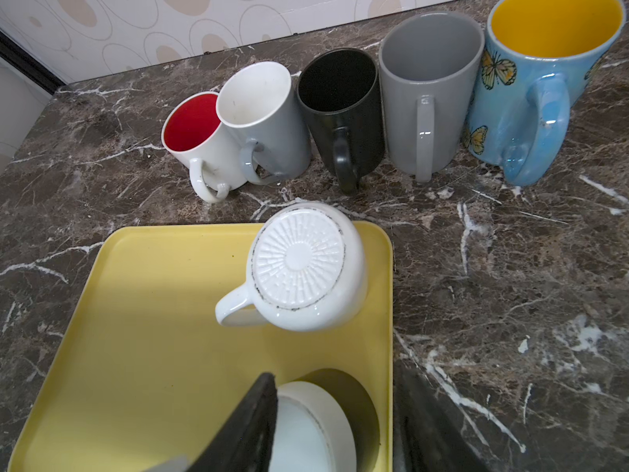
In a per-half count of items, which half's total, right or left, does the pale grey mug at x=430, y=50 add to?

right

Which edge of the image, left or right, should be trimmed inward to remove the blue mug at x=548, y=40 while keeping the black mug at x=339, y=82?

right

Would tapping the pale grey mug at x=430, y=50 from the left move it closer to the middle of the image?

no

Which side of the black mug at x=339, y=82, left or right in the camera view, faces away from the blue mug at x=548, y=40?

left

